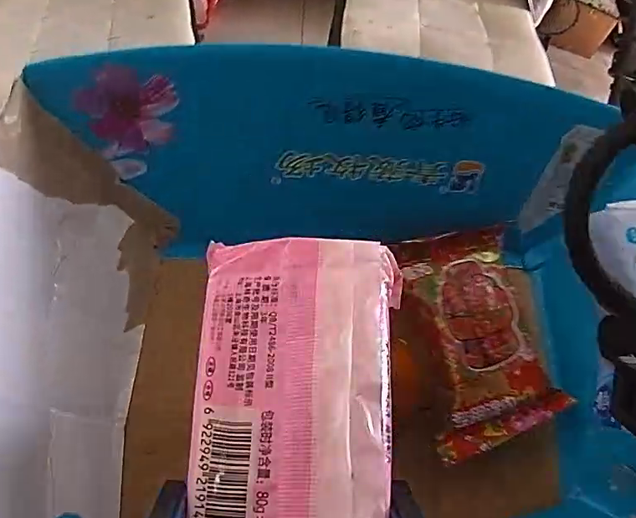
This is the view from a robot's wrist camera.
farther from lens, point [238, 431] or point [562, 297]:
point [562, 297]
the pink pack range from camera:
4.4 inches
